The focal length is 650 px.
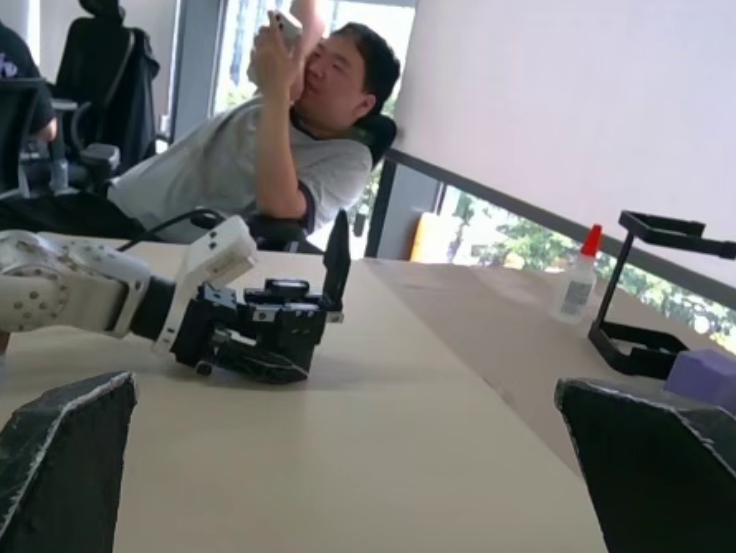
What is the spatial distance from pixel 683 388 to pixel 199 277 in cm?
46.0

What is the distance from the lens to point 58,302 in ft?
1.394

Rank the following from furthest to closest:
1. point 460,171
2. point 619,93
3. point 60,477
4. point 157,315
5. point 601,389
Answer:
point 460,171, point 619,93, point 157,315, point 601,389, point 60,477

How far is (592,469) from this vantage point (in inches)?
3.84

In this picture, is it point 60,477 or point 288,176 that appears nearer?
point 60,477

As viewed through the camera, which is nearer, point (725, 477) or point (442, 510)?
point (725, 477)

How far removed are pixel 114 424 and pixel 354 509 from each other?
0.986 feet

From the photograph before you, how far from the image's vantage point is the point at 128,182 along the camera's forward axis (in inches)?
59.47

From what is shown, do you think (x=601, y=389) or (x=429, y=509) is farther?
(x=429, y=509)

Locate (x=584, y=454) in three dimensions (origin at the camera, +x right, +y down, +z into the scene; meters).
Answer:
(0.033, 0.027, 0.101)

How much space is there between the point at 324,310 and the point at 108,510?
411 millimetres

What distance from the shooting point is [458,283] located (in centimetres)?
84.0

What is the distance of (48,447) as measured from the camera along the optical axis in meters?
0.067

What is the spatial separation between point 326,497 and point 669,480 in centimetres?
31.9

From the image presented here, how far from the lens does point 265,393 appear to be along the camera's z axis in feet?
1.539

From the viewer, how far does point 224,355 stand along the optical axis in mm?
474

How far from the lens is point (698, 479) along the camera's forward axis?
7.4 cm

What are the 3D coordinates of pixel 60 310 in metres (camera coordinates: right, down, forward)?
(-0.210, 0.023, 0.428)

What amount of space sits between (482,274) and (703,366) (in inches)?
13.17

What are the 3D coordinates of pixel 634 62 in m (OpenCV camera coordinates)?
(0.440, -0.353, 1.139)

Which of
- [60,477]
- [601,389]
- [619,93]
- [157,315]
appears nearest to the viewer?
[60,477]

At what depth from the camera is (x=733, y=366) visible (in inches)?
24.39

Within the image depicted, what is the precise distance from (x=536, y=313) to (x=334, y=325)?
11.15 inches
